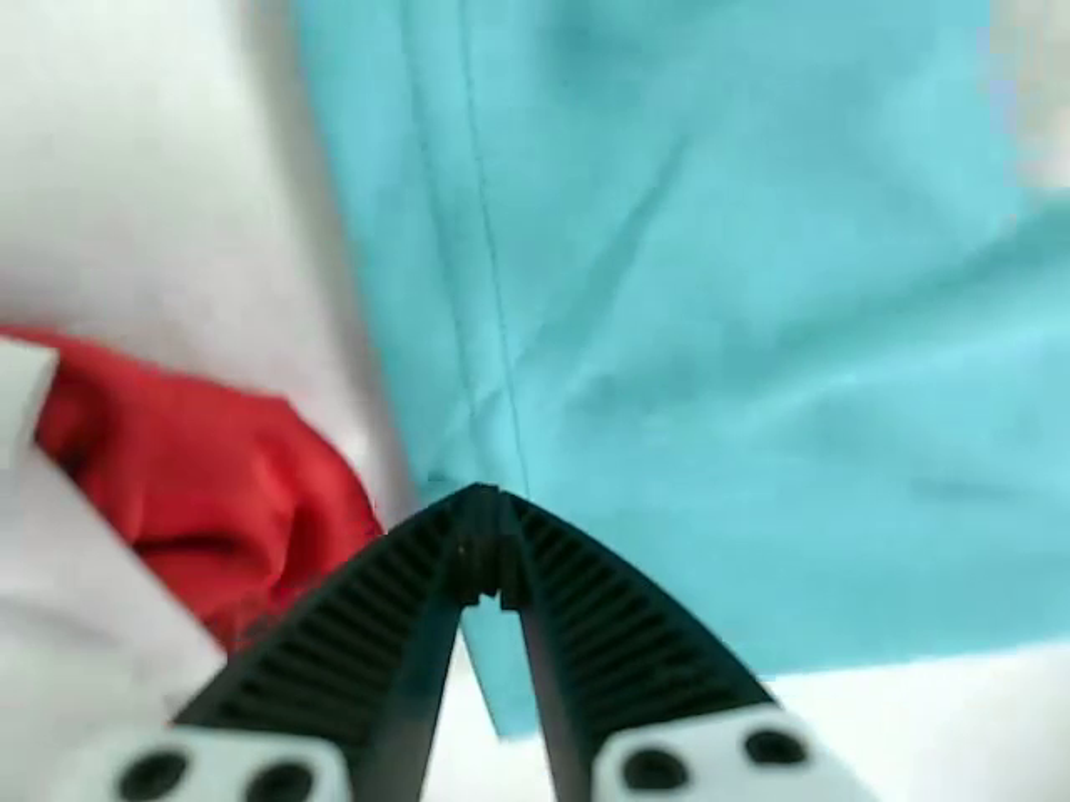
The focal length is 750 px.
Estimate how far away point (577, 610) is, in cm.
9.8
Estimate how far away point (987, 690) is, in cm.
20.1
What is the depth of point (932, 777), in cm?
22.2
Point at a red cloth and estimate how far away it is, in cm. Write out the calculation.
Position in the image: (201, 485)
Edges: (100, 512), (235, 389)
Apparent size = √((235 − 100)² + (512 − 389)²) = 183 px
Actual size ≈ 3.1 cm
Depth = focal length × actual size ÷ apparent size = 750 × 3.1 ÷ 183 = 12.7 cm
